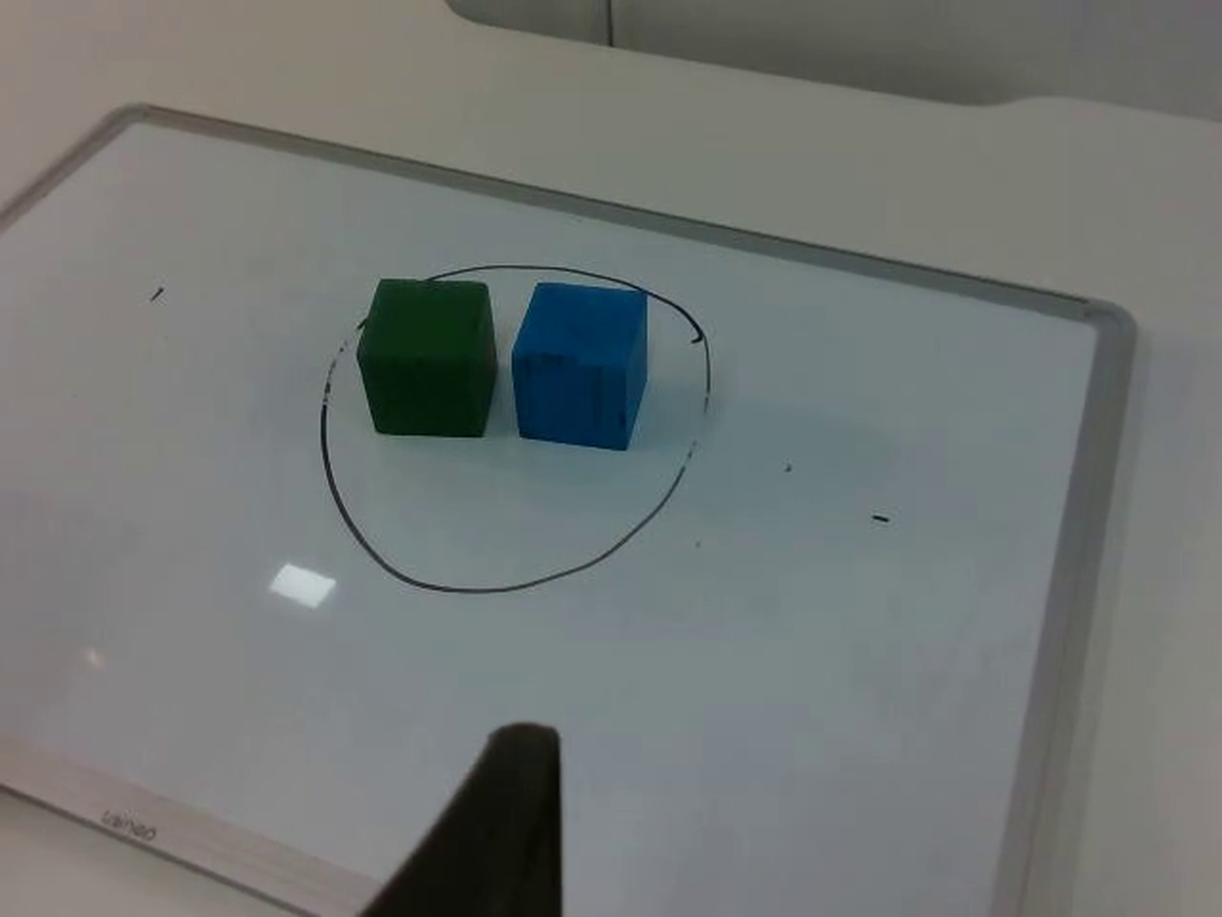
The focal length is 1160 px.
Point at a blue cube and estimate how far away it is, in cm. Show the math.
Pixel: (583, 339)
Endpoints: (572, 441), (586, 287)
Span in the image = sqrt((586 - 572)**2 + (441 - 287)**2) = 155 px
True span ~ 6.6 cm
Depth = focal length * true span / span in the image = 1160 * 6.6 / 155 = 49.4 cm
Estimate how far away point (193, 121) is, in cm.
69.2
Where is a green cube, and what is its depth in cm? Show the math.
Pixel: (426, 354)
Endpoints: (424, 433), (429, 281)
Span in the image = sqrt((429 - 424)**2 + (433 - 281)**2) = 152 px
True span ~ 6.6 cm
Depth = focal length * true span / span in the image = 1160 * 6.6 / 152 = 50.4 cm
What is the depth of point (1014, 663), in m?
0.428
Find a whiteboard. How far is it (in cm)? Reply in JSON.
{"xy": [799, 688], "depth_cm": 42.2}
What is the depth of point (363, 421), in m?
0.521
